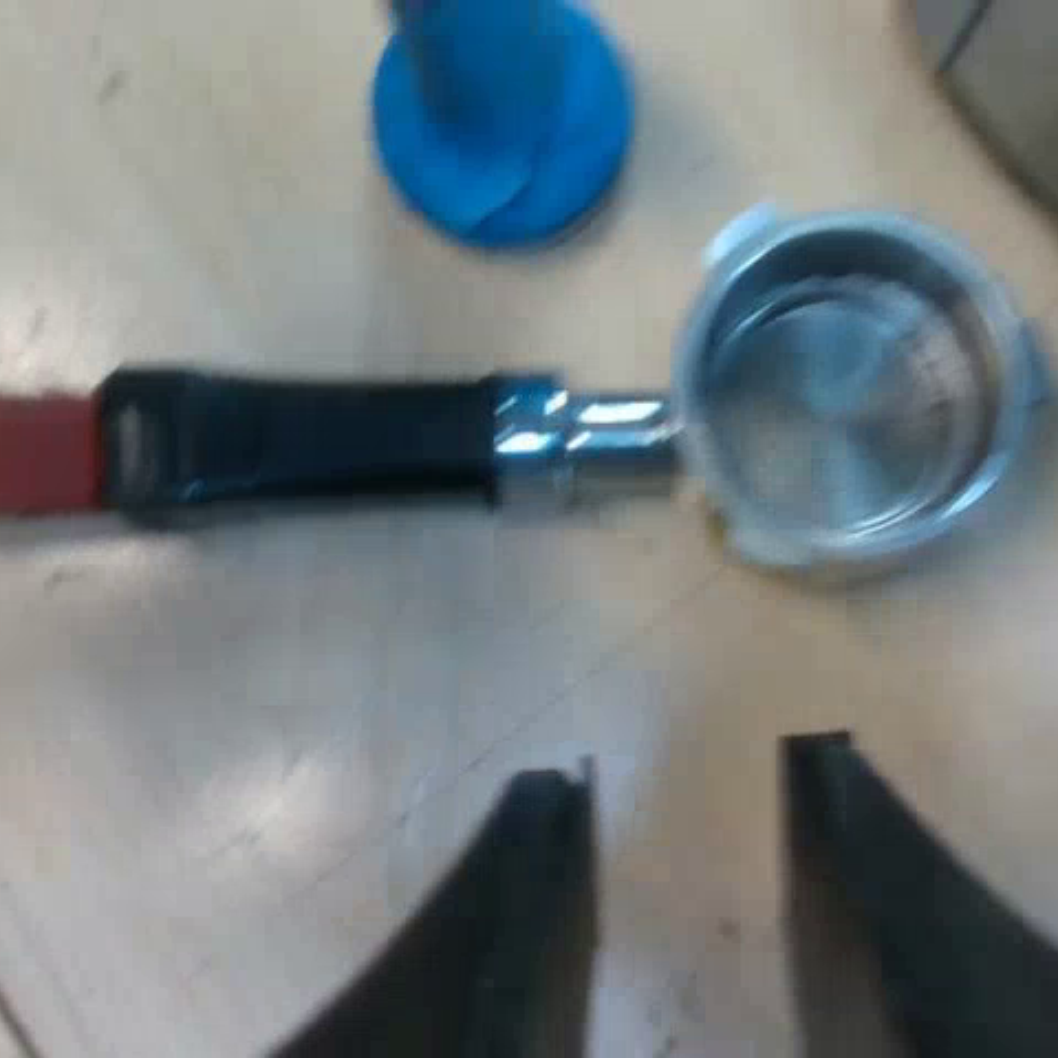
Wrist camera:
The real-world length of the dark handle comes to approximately 0.066 metres.
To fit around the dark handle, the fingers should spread 0.020 metres.
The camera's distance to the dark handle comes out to 0.231 metres.
